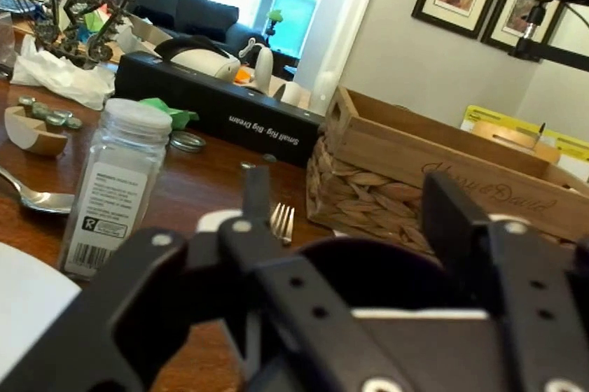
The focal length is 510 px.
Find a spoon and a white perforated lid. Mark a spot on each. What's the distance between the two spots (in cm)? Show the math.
Spoon: pixel (45, 201), depth ≈ 36.0 cm
White perforated lid: pixel (142, 120), depth ≈ 28.5 cm
Offset in the image plane ≈ 9.9 cm
Depth offset = 36.0 - 28.5 = 7.5 cm
Straight-line distance = sqrt(offset in the image plane^2 + depth offset^2) = sqrt(9.9^2 + 7.5^2) = 12.4 cm
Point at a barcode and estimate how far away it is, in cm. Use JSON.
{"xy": [89, 256], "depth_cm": 29.9}
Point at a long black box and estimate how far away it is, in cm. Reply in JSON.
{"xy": [269, 127], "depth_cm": 70.3}
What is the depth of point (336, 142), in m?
0.518
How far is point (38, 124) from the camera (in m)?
0.464
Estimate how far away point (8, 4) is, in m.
0.978
